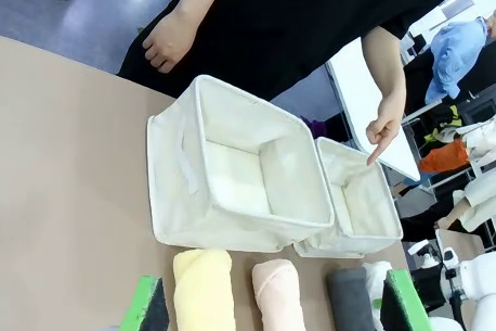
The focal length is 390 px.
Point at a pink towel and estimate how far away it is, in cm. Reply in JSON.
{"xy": [275, 278], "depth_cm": 60.2}
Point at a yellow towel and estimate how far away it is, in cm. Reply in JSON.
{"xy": [203, 300], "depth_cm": 48.9}
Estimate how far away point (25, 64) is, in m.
0.48
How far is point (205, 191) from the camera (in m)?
0.49
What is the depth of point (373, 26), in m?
0.74
